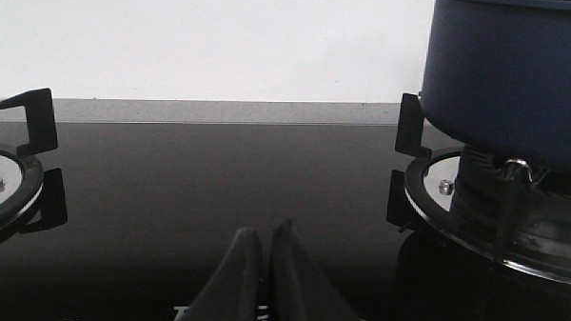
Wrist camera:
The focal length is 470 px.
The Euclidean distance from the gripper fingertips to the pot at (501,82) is eight inches.
